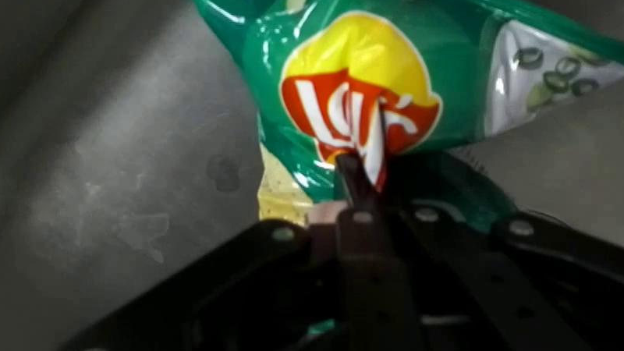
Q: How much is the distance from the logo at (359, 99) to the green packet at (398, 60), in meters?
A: Approximately 0.013 meters.
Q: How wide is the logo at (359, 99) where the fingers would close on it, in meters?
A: It measures about 0.035 meters.
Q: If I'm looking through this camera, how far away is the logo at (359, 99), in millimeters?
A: 143 millimeters, roughly.
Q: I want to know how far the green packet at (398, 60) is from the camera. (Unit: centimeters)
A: The camera is 13.9 centimeters from the green packet at (398, 60).
